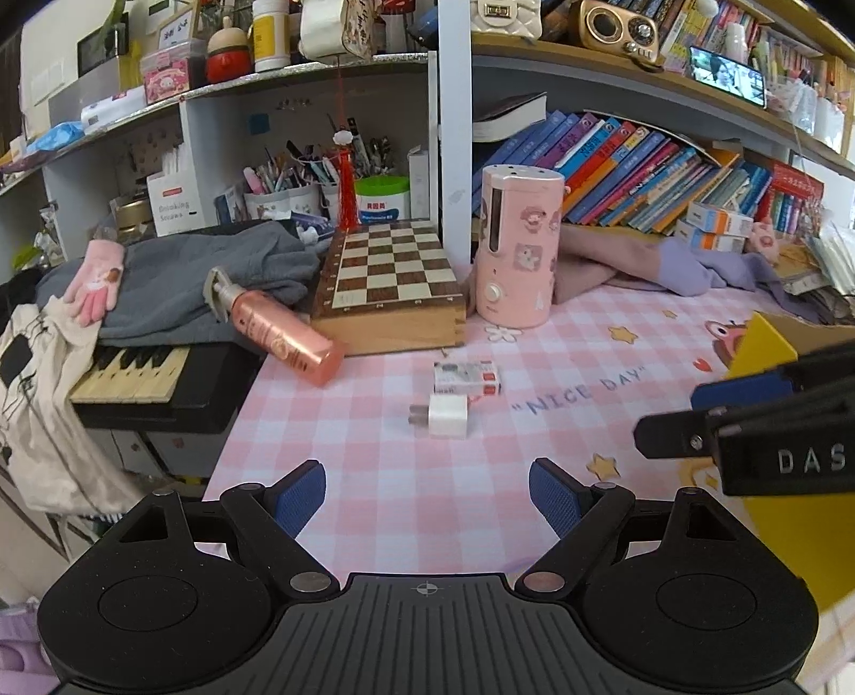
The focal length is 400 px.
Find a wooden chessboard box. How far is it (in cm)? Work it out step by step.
Position in the image: (389, 288)
Endpoints: (316, 294), (457, 280)
Size in pixels = sqrt((457 - 316)**2 + (294 - 280)**2) = 142 px
Physical size ~ 14.4 cm
Depth = focal length * physical size / size in pixels = 400 * 14.4 / 142 = 40.6 cm
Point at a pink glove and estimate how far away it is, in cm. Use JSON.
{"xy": [96, 278], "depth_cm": 39.6}
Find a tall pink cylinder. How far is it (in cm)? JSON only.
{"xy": [515, 246], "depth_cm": 36.3}
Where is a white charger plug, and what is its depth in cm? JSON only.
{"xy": [446, 416], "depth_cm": 28.6}
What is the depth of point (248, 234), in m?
0.451
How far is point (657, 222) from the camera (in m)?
0.588
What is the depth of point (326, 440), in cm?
29.9
